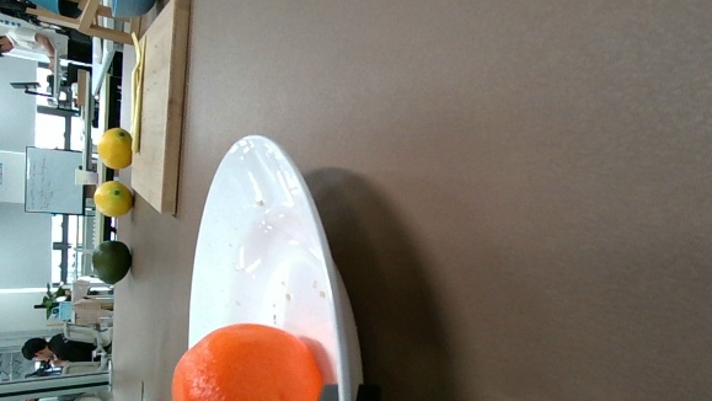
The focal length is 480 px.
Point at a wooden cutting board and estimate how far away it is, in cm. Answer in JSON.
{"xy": [166, 39], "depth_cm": 54.4}
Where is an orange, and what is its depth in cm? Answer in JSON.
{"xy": [246, 386], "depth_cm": 17.6}
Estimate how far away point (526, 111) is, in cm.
13.3
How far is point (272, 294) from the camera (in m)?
0.267
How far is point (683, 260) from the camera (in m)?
0.098
